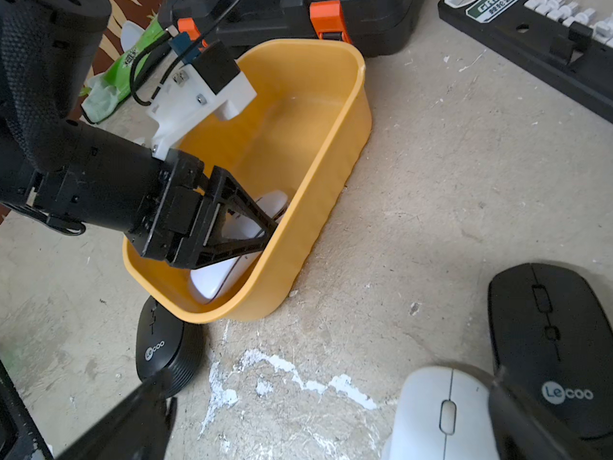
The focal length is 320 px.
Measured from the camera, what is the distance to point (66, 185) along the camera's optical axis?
18.6 cm

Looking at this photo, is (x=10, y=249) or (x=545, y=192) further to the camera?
(x=10, y=249)

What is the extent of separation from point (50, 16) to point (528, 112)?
302mm

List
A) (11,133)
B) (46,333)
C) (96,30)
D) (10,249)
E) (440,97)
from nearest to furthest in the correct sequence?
(96,30), (11,133), (440,97), (46,333), (10,249)

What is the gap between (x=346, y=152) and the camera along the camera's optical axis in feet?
0.87

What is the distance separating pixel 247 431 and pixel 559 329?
8.50 inches

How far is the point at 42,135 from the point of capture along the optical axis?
161 mm

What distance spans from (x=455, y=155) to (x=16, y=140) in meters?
0.28

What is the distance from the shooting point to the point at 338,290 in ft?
0.85

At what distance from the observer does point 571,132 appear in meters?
0.22

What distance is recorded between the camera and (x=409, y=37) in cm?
31.8

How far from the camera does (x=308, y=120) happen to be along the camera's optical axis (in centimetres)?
34.3

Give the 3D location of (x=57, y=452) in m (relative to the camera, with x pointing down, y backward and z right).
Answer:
(0.194, -0.328, -0.233)

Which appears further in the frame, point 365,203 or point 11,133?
point 365,203

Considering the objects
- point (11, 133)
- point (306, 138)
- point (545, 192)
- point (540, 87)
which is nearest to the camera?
point (11, 133)

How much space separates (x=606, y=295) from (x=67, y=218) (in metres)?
0.32

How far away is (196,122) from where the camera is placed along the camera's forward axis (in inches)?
9.23

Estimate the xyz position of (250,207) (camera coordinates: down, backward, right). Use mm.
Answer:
(-16, -244, -41)

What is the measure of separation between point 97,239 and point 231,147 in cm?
22.6

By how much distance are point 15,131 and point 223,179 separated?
0.333 feet

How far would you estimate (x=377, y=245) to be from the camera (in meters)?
0.26

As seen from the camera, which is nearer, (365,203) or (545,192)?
(545,192)

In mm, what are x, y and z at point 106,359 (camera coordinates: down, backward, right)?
(121, -345, -201)
